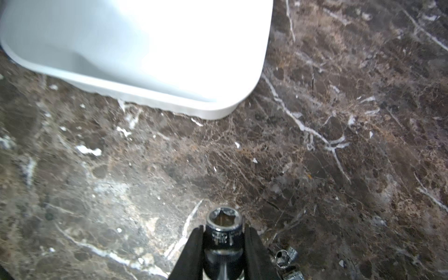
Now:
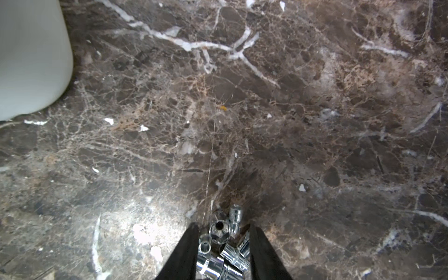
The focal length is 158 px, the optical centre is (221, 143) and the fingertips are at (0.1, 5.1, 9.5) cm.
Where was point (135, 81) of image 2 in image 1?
[262, 130]
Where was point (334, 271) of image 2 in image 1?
out of view
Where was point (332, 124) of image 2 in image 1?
[379, 230]
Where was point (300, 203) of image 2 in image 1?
[336, 274]
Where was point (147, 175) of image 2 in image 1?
[243, 190]
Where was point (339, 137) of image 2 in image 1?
[381, 242]
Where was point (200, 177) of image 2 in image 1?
[275, 212]
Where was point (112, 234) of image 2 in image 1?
[204, 215]
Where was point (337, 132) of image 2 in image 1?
[381, 238]
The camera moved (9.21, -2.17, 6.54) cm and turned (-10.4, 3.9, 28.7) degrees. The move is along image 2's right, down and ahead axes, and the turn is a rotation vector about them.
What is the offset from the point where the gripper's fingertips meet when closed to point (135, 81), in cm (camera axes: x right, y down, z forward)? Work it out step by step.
Same point in image 1: (262, 130)
Lens distortion: small
Without the rotation = (262, 130) rotated by (10.4, -3.9, -28.7) degrees = (234, 86)
Shift in x = 234 - 135 = 99 px
Pixels from centre = 234 - 221 = 13 px
Depth = (focal length * move right - pixels from centre * move ahead) / shift = (158 * 9.21 - 13 * 6.54) / 99 = (1455.18 - 85.02) / 99 = 1370.16 / 99 = 13.8 cm
Right of the camera ≈ -7.5 cm
Down from the camera ≈ -5.1 cm
Offset = (right, down, depth) - fingertips = (-7.5, -5.1, 13.8) - (0.1, 5.1, 9.5) = (-7.6, -10.2, 4.3) cm
If I closed now, would that point be between the fingertips? no
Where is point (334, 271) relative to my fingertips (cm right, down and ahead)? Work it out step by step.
Same point in image 1: out of view, so can't triangulate
Depth by eye ≈ 14.5 cm
Right of the camera ≈ 10.4 cm
Down from the camera ≈ 11.0 cm
Offset = (right, down, depth) - fingertips = (10.4, 11.0, 14.5) - (0.1, 5.1, 9.5) = (10.3, 5.9, 5.0) cm
If I closed now, would that point be between the fingertips? no
